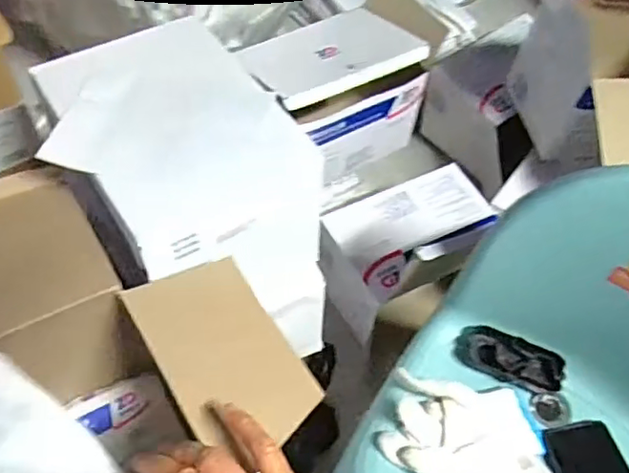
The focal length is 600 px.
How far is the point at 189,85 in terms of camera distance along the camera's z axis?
1.975ft

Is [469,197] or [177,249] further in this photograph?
[469,197]

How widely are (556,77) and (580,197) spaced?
372 mm

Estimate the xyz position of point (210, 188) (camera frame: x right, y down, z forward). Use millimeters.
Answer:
(-97, -45, 563)

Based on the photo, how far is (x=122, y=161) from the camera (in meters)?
0.552

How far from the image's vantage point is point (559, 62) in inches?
35.39

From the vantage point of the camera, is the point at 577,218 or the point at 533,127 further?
the point at 533,127

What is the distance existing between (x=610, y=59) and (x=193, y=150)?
31.74 inches

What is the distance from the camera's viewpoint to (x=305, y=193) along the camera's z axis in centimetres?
58.6

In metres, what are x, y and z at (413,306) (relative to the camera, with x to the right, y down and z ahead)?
(0.170, 0.119, 1.028)

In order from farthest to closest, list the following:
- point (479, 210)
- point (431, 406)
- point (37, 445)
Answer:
point (479, 210), point (431, 406), point (37, 445)

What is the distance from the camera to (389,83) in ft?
2.953

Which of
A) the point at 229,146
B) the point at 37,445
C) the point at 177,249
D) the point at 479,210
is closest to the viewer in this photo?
the point at 37,445

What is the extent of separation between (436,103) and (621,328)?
0.632 m

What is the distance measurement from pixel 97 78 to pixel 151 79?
0.166 ft

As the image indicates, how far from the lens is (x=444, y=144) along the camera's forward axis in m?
1.165

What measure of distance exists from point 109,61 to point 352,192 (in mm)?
652

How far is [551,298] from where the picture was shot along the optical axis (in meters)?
0.665

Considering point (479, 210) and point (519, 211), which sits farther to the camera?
point (479, 210)

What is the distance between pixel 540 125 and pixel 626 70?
9.55 inches

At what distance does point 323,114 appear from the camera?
0.880 m

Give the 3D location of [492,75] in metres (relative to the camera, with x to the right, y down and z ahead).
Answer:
(0.321, -0.288, 1.080)

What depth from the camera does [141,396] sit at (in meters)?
0.569
